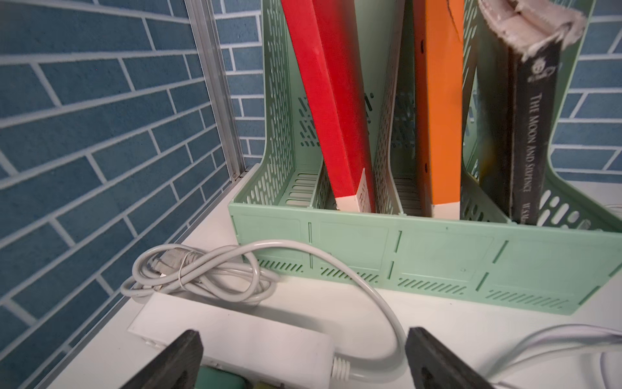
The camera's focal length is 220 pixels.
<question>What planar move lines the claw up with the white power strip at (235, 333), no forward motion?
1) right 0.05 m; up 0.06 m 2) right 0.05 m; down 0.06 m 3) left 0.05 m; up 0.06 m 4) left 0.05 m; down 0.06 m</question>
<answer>4)</answer>
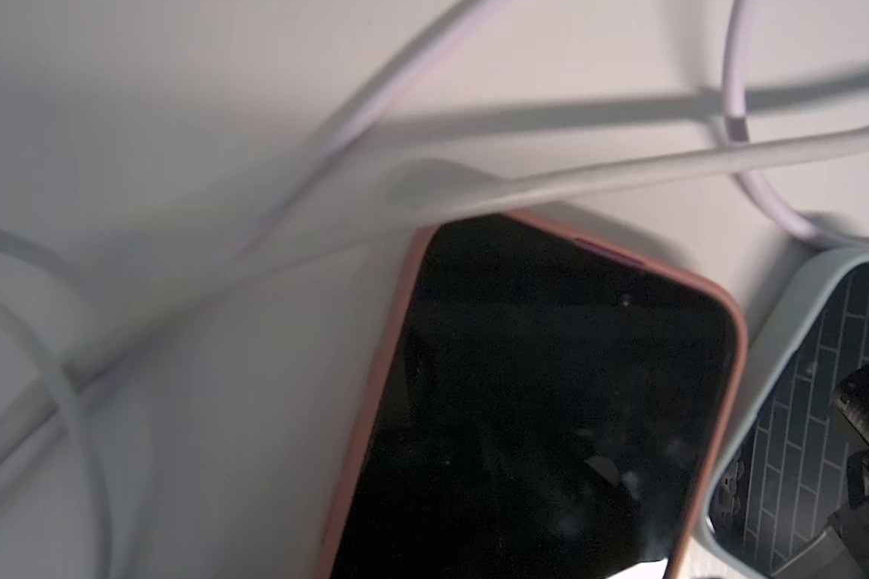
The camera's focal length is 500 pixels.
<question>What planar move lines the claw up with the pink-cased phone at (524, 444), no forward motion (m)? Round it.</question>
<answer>right 0.01 m; up 0.02 m</answer>
